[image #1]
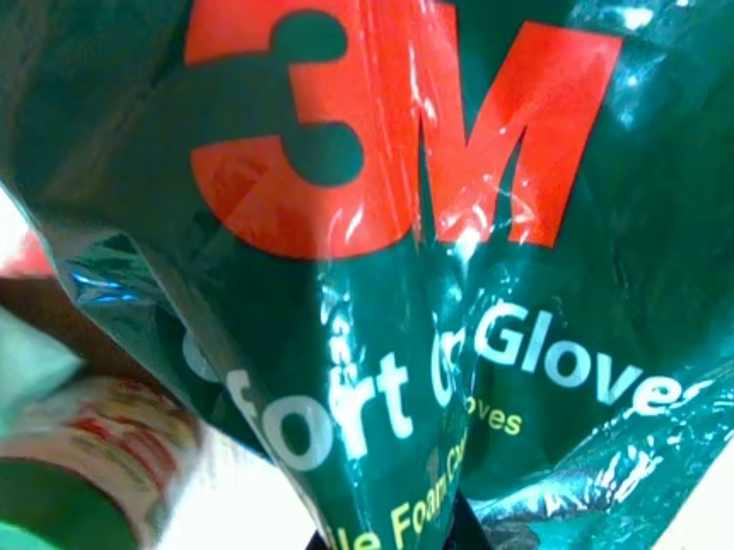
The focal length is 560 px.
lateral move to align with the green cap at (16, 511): Left 0.106 m
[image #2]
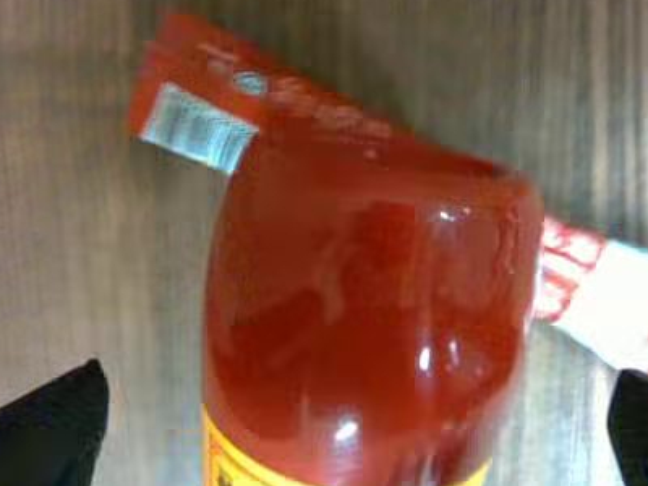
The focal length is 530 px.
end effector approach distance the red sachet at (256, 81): 0.053 m
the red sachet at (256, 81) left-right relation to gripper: Left
